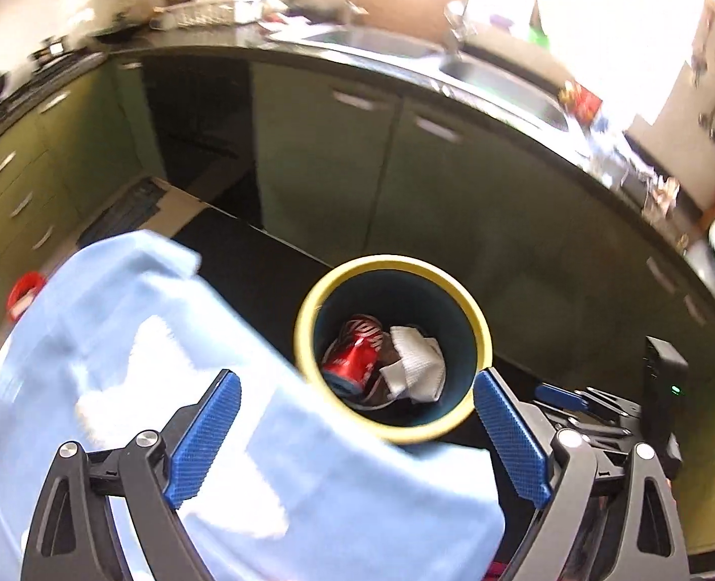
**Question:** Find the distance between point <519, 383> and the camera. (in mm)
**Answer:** 994

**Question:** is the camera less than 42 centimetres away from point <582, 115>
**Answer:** no

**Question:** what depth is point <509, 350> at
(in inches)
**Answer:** 38.2

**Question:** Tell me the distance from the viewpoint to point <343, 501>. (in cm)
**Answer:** 21.2

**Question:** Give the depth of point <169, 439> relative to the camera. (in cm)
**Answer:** 6.8

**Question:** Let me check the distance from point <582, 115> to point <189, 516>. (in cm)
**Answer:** 118.2

